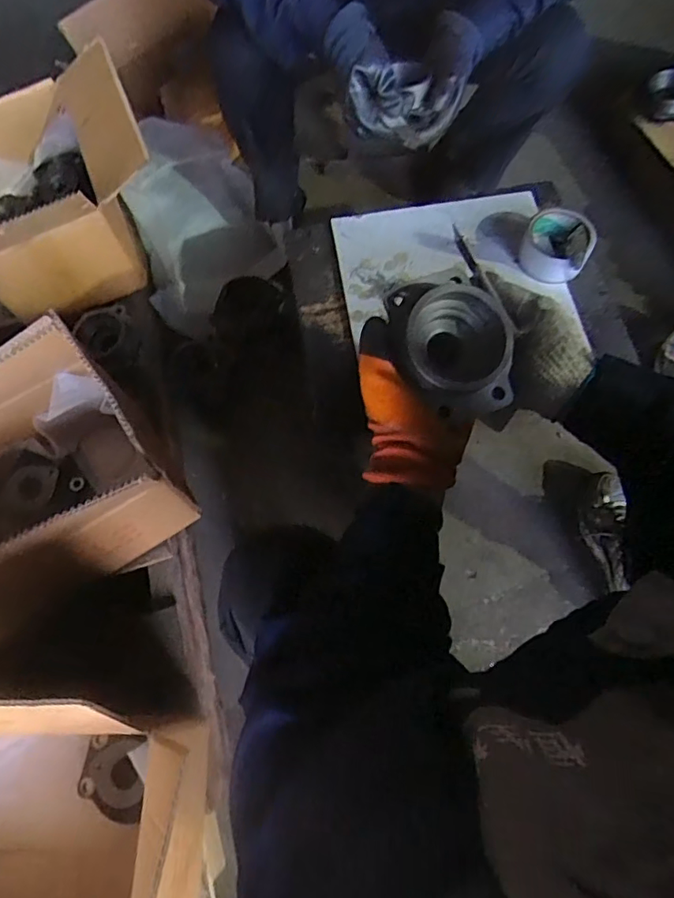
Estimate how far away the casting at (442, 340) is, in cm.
44.1
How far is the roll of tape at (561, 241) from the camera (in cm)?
76.9
